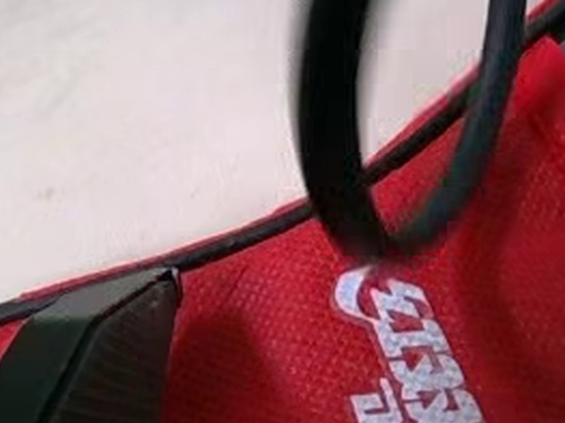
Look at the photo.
Query: does the surface at (x=7, y=211) exceed 0.1m in distance from the camera
Return a boolean.
Result: True
Query: I want to know how far the surface at (x=336, y=336) is from the surface at (x=243, y=344). Tell me briefly.
Result: Looks like 0.012m.
Query: Is the distance from the camera to the surface at (x=11, y=389) greater than the distance to the surface at (x=336, y=336)? Return a boolean.
Result: False
Query: depth of the surface at (x=471, y=308)
Tell me briefly.
Result: Depth: 0.099m.
